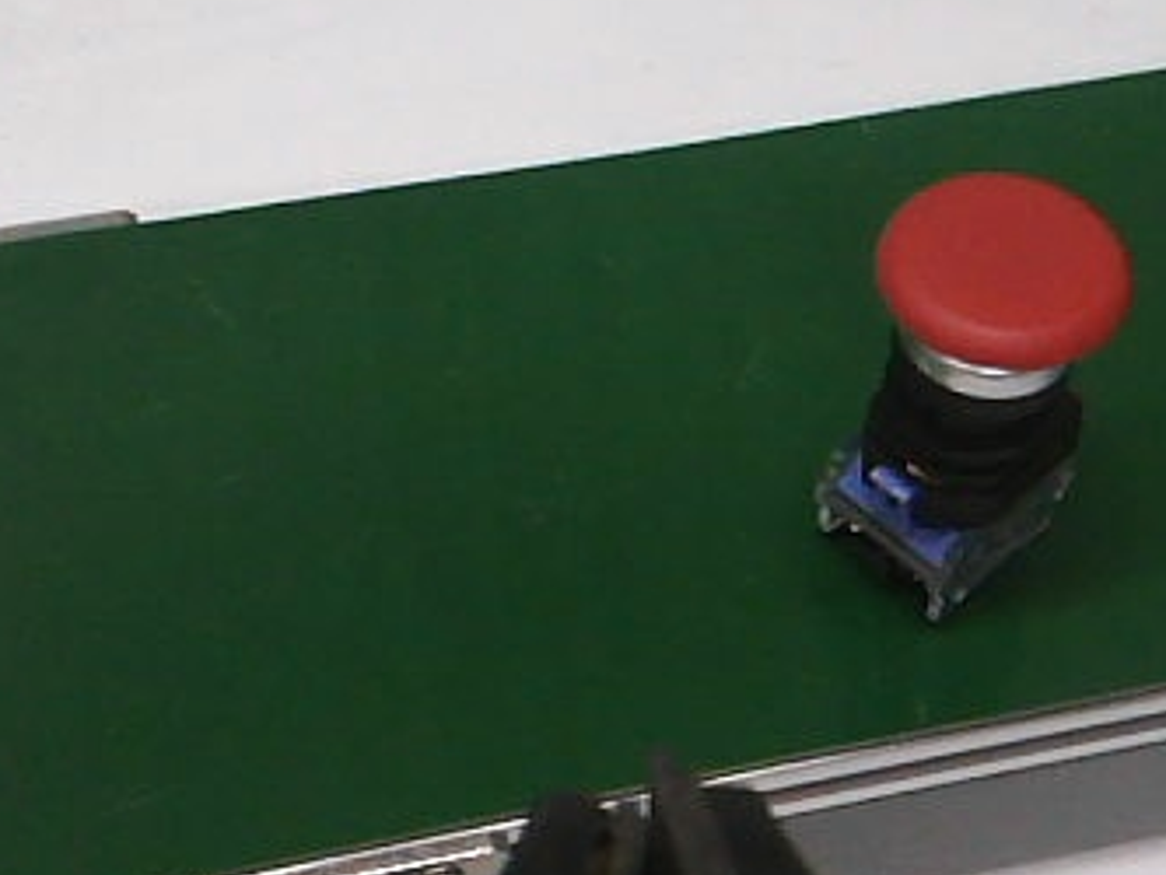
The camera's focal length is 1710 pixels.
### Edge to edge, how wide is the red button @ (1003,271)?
It's about 3.6cm across.

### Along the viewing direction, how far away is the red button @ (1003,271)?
I'd say 25.2cm.

